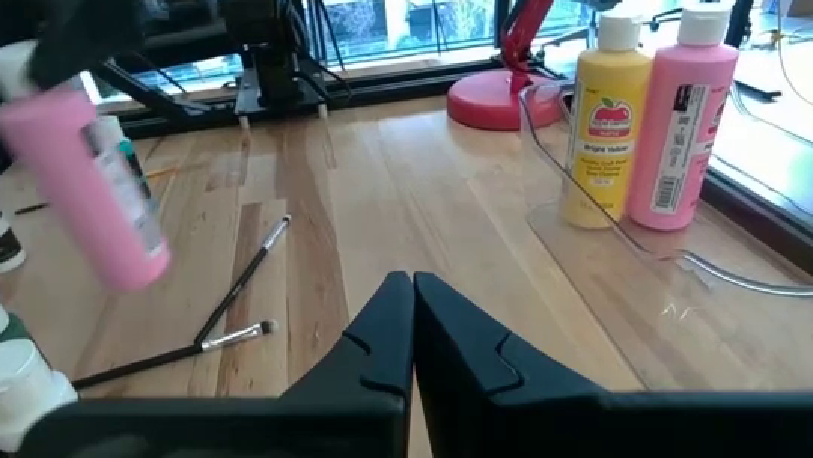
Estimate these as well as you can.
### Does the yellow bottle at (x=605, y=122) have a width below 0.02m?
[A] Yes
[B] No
B

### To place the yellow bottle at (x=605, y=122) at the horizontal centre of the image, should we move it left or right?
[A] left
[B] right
A

